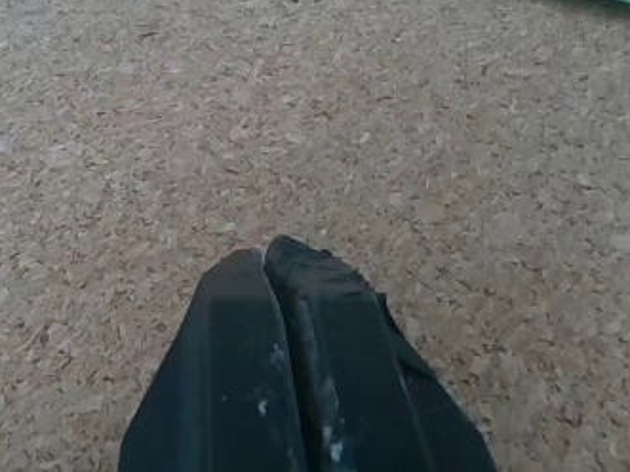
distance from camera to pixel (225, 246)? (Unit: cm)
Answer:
Somewhere near 11.5 centimetres.
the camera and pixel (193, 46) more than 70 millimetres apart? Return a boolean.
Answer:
true
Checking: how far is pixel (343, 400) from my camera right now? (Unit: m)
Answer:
Approximately 0.066 metres.
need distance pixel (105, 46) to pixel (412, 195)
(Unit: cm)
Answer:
My estimate is 7.0 centimetres.
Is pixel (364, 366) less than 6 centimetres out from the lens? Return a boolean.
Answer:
false
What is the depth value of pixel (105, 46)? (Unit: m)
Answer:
Estimated at 0.147 metres.
